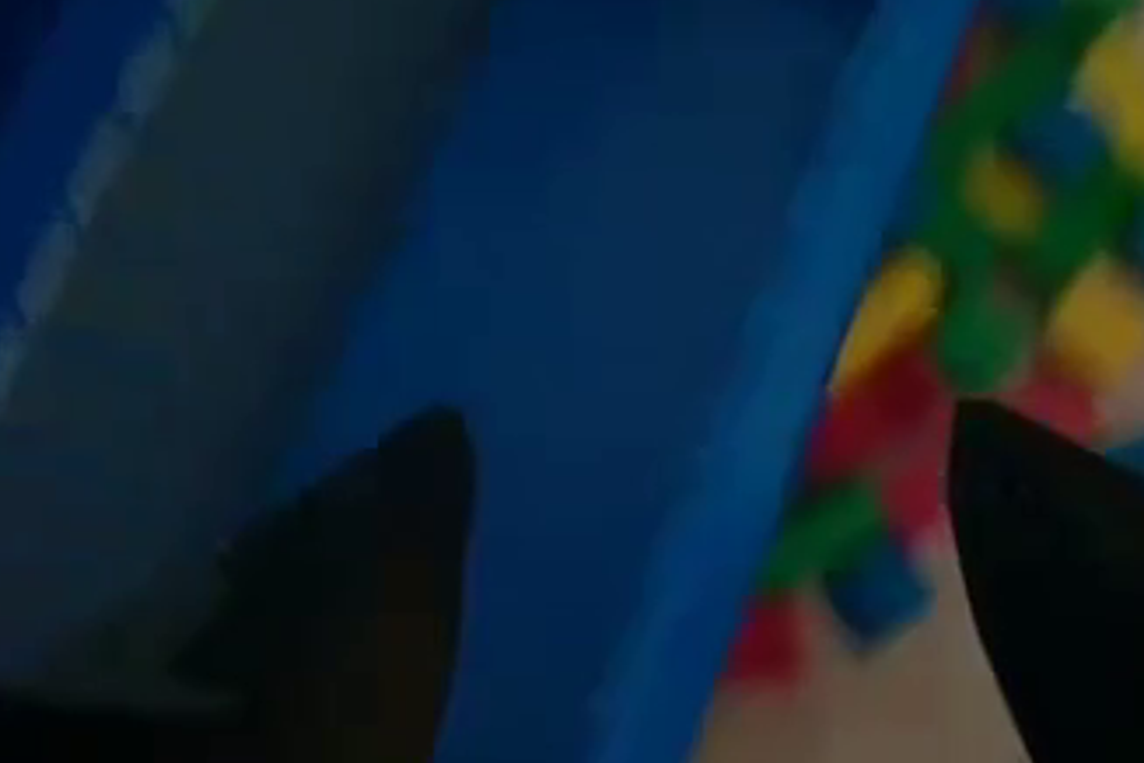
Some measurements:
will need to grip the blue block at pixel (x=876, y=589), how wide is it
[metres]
From the image, the width of the blue block at pixel (x=876, y=589) is estimated at 0.038 m.
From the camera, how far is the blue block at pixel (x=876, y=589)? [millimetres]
The camera is separated from the blue block at pixel (x=876, y=589) by 448 mm.
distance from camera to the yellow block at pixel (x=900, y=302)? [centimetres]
The range from the camera to the yellow block at pixel (x=900, y=302) is 46.4 cm.
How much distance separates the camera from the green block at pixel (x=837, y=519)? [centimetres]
From where the picture was taken, the green block at pixel (x=837, y=519) is about 45.5 cm away.
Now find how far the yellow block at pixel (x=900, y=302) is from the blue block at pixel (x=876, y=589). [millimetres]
The distance from the blue block at pixel (x=876, y=589) to the yellow block at pixel (x=900, y=302) is 115 mm.
